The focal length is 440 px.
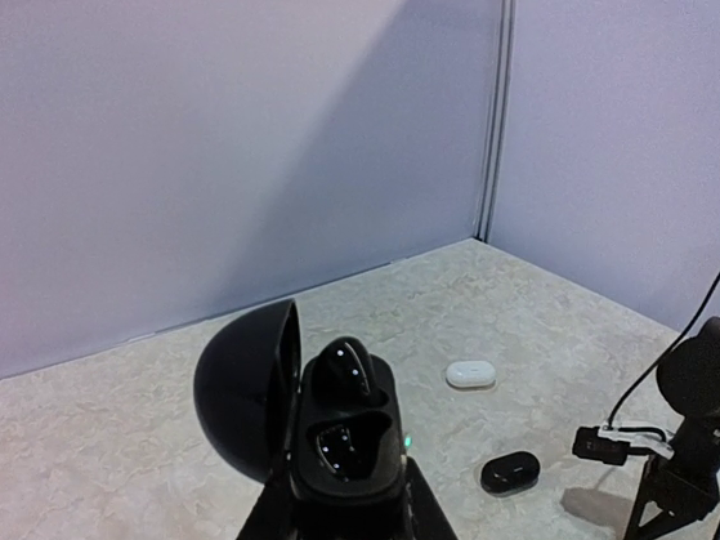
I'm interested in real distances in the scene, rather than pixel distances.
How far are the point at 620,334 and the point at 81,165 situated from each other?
860mm

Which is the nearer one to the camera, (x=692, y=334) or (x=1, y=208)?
(x=1, y=208)

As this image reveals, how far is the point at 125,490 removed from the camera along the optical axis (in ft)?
1.18

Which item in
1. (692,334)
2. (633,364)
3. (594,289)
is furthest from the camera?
(594,289)

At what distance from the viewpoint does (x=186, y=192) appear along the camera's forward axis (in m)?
0.58

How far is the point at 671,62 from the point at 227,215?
82.7cm

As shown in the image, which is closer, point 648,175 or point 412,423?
point 412,423

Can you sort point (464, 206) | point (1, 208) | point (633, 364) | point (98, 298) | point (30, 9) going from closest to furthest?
1. point (30, 9)
2. point (1, 208)
3. point (98, 298)
4. point (633, 364)
5. point (464, 206)

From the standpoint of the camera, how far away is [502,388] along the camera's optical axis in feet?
1.79

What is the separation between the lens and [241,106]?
1.898ft

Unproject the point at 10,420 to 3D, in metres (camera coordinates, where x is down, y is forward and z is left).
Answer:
(0.192, 0.401, 0.427)

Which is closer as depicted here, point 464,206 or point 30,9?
point 30,9

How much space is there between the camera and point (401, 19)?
27.10 inches

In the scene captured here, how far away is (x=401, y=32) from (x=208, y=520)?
0.77m

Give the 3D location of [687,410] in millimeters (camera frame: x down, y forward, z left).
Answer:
(100, 238, -228)

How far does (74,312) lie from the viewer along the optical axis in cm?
52.6

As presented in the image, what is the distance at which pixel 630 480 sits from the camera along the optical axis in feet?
1.30

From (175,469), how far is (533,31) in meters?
1.01

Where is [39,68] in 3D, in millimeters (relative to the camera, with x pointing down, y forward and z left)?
(-235, 384, 379)

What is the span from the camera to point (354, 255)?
831 millimetres

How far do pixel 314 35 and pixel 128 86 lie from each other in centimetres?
29.2

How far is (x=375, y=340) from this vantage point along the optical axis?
2.079 ft

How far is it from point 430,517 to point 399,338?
0.58 metres
